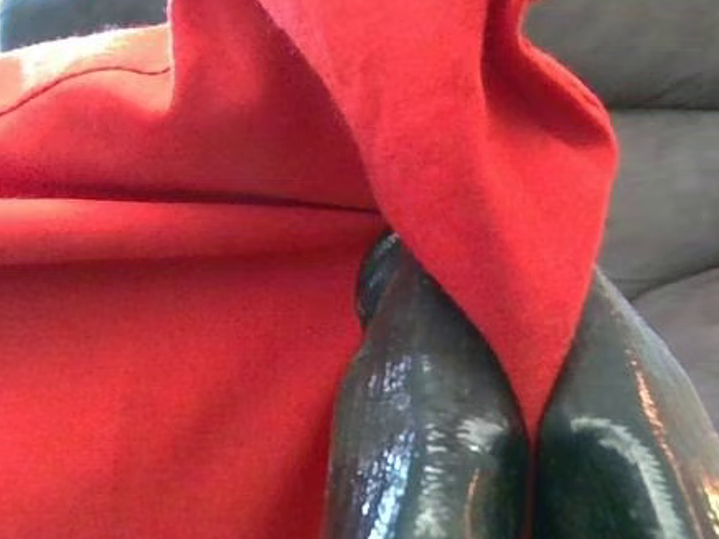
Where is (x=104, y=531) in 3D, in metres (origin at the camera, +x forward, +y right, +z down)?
(0.093, -0.035, 0.036)

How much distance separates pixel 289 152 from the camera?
0.085 m

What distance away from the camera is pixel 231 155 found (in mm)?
86

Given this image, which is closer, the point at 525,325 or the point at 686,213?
the point at 525,325

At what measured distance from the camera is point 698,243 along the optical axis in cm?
85.8

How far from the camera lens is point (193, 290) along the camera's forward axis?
9.9cm

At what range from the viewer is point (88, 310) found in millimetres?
102

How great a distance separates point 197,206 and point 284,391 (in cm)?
2.8

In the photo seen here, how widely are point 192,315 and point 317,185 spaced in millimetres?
28

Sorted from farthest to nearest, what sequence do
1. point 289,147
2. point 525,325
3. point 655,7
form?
1. point 655,7
2. point 289,147
3. point 525,325

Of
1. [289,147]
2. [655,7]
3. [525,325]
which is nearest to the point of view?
[525,325]

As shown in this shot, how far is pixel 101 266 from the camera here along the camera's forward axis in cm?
10.1

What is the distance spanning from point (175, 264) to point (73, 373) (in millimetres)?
22

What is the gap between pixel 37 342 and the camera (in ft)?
0.334

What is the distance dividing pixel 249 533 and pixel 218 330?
1.10 inches

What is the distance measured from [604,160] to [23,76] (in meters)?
0.082

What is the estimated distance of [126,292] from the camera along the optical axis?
0.101 m

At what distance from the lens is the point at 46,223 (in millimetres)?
94

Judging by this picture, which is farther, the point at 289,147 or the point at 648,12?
the point at 648,12

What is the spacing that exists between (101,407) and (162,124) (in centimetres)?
4.1

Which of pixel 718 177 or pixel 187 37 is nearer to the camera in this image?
pixel 187 37

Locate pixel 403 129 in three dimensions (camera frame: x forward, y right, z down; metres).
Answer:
(0.058, 0.004, -0.012)

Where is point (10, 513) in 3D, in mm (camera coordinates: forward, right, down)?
(94, -48, 33)
